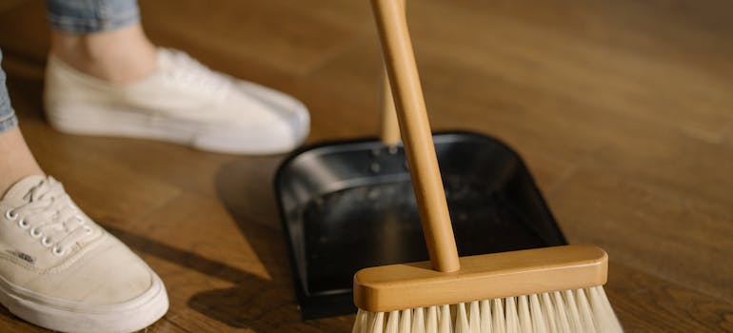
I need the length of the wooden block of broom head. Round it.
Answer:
approx. 0.2 m
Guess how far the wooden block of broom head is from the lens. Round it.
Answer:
approx. 1.0 m
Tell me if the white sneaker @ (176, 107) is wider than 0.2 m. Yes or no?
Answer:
no
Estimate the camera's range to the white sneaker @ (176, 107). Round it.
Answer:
approx. 1.3 m
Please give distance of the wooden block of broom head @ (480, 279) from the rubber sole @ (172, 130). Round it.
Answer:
approx. 0.4 m
